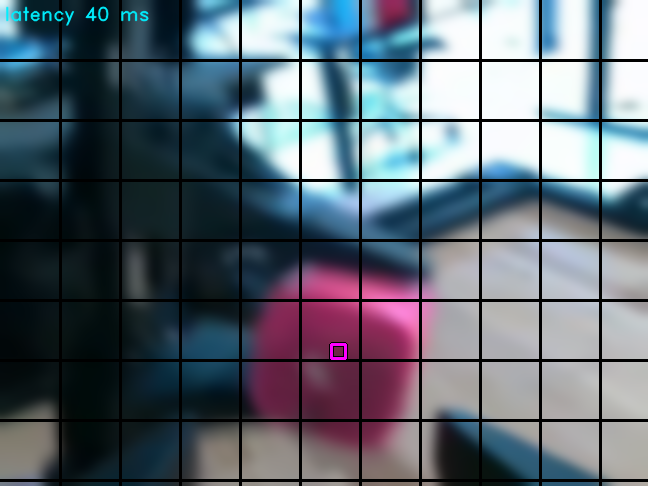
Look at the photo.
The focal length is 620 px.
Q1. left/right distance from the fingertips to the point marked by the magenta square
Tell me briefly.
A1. 0.4 cm right, roughly.

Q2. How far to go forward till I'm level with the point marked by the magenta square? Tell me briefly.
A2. 2.7 cm.

